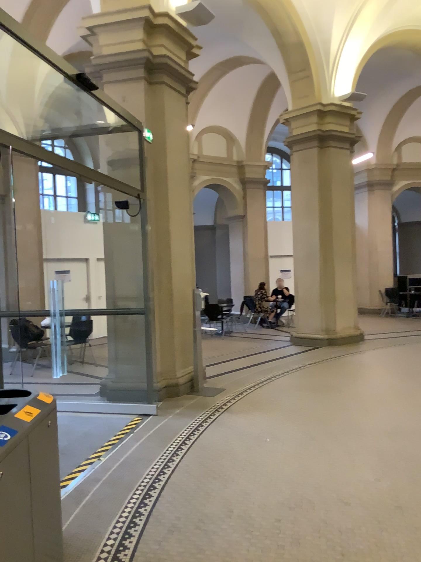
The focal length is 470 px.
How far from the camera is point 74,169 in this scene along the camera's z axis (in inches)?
153

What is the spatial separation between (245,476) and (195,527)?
2.44ft

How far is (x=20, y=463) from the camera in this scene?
5.69ft

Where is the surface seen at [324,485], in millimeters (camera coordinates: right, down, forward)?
(807, 1466, 3320)

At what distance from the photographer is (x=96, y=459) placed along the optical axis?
12.8ft

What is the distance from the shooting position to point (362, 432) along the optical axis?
14.3ft

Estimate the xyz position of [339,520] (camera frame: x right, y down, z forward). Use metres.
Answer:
(0.79, 1.48, 2.87)

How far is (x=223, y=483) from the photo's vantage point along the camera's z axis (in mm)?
3395

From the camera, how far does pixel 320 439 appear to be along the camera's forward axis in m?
4.20

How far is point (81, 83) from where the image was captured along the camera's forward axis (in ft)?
13.0

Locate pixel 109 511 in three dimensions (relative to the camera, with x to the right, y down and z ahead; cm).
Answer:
(-67, 152, 305)

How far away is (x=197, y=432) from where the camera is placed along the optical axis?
4473 millimetres

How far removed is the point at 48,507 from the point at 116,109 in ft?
12.5

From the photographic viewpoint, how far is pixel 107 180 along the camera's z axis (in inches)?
177
